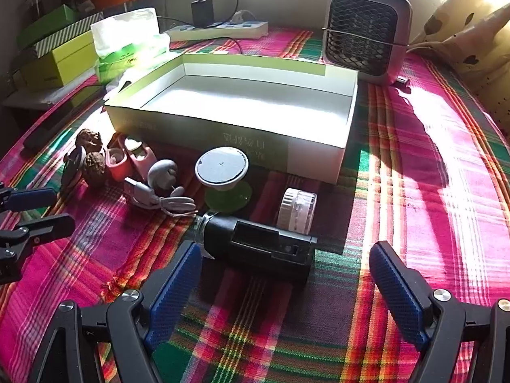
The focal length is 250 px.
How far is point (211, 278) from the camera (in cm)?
13.2
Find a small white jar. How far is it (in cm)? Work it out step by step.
Position in the image: (297, 208)
Edge pixels: (279, 207), (313, 214)
Size in the image = √((313 − 279)² + (214 − 207)²) = 35 px
True size ≈ 2.0 cm
Distance from the camera = focal length × true size / size in the image = 250 × 2.0 / 35 = 14.3 cm
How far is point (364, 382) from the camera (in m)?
0.09
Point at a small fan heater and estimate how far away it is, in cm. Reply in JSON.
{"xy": [366, 32], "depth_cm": 26.0}
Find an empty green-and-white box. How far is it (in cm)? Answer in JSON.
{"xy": [245, 109], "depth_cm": 25.0}
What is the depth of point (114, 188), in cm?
17.6
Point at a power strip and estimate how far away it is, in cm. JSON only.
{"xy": [220, 28], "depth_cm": 45.7}
